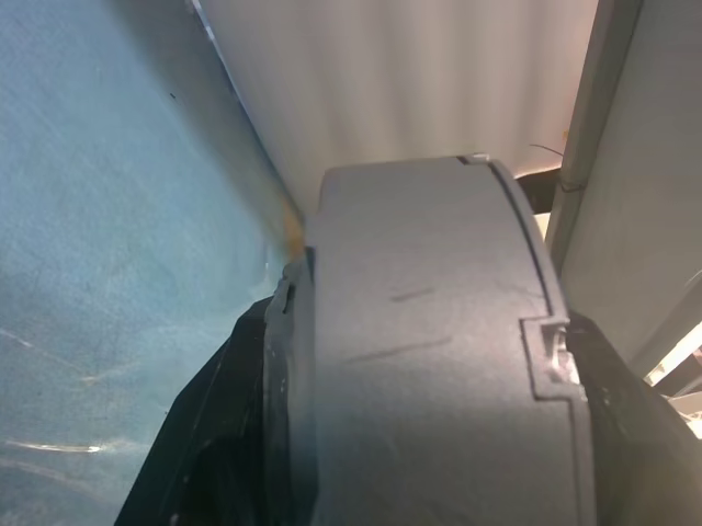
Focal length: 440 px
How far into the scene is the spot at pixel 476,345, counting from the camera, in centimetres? Around 6.1 cm.
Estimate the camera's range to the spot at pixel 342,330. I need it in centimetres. Around 6.1 cm.
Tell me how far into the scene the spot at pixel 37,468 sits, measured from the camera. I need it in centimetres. Around 13.0 cm.
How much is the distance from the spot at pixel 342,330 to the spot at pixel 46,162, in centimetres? Around 17.7 cm.
